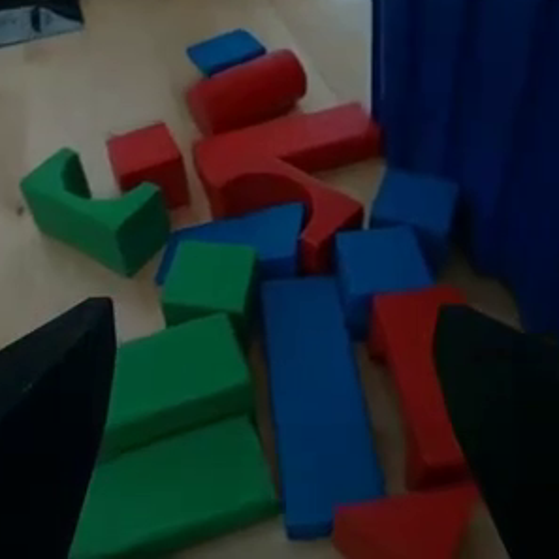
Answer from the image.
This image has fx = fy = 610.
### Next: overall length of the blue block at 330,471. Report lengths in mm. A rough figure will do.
80

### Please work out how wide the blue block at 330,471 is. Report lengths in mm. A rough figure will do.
29

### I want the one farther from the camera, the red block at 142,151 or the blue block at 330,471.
red block

